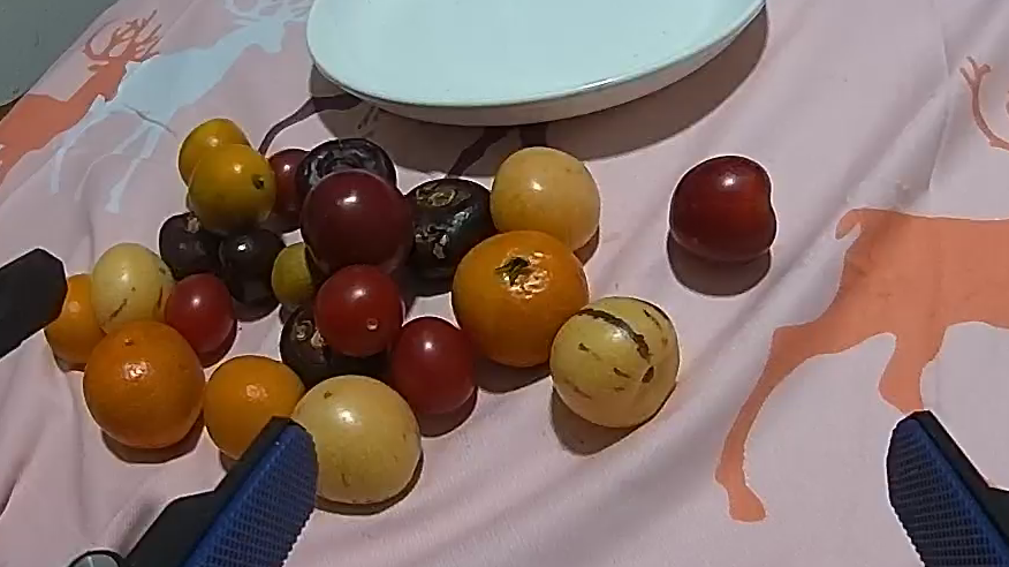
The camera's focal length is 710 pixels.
2.1 cm of clearance, enough for the lone red plum? True or false? Answer: False
What's the distance from my viewpoint to the lone red plum? Report lengths in centimeters. Answer: 23.9
